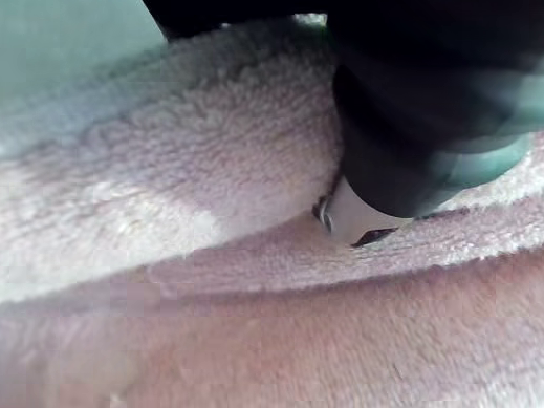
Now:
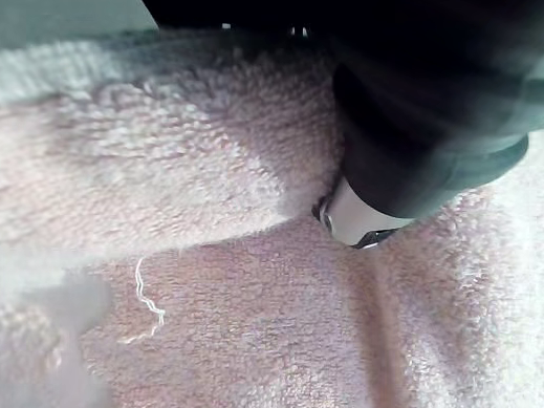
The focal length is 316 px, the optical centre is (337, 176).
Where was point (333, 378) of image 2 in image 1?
out of view
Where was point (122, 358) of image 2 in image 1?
out of view
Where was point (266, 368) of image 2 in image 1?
out of view
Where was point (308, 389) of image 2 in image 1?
out of view
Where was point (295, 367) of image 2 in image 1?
out of view
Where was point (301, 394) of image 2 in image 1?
out of view
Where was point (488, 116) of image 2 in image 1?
on the gripper
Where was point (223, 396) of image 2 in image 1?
out of view
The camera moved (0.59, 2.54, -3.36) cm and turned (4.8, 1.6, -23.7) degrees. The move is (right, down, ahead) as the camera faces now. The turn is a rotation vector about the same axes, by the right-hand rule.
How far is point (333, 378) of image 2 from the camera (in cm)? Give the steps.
Same point in image 1: out of view, so can't triangulate
Depth ≈ 14.0 cm
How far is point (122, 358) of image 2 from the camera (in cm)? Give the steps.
Same point in image 1: out of view, so can't triangulate
Depth ≈ 13.1 cm
